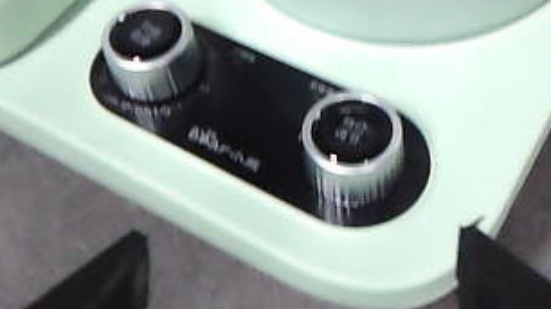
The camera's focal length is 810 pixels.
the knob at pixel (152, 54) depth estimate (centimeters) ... 29.0
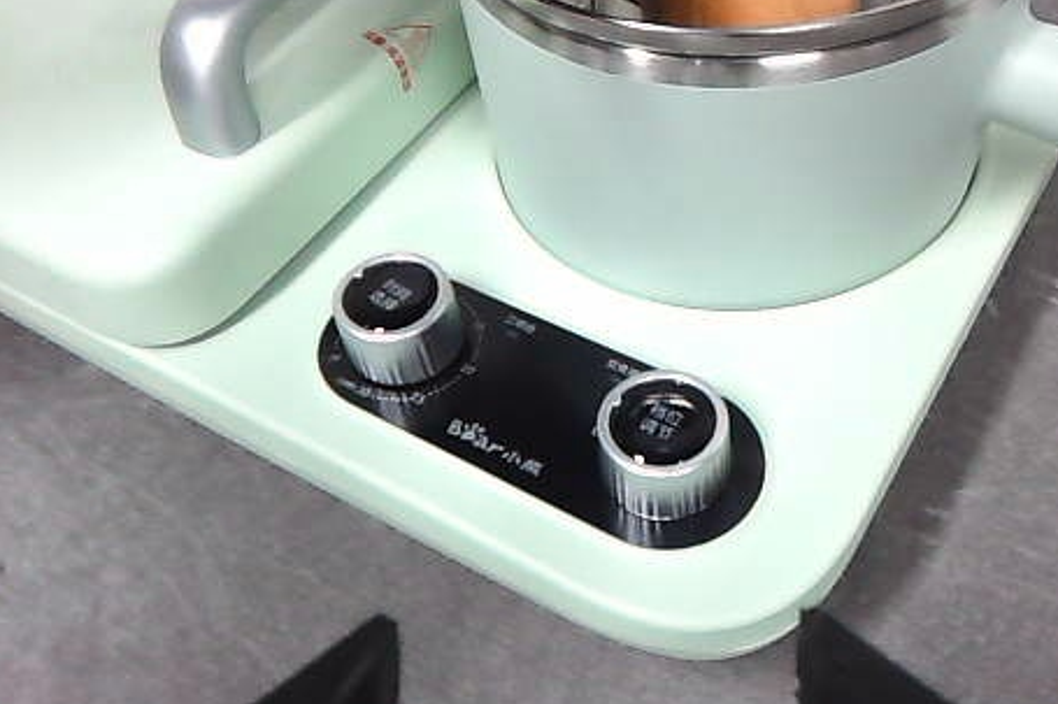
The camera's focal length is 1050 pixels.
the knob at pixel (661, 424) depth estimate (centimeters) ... 25.9
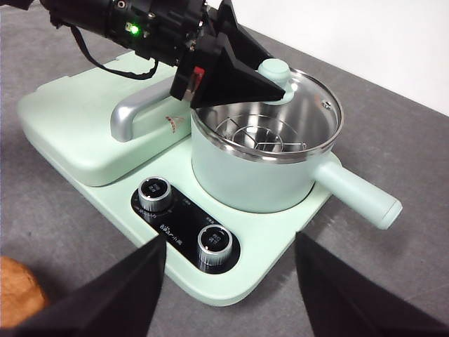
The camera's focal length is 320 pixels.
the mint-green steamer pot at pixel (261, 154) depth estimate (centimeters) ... 28.2
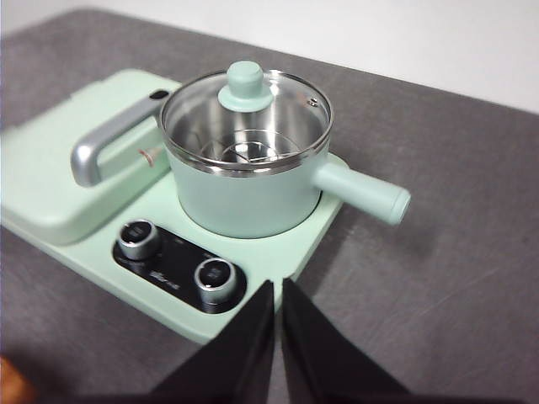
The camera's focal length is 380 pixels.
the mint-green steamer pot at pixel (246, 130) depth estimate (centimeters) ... 40.2
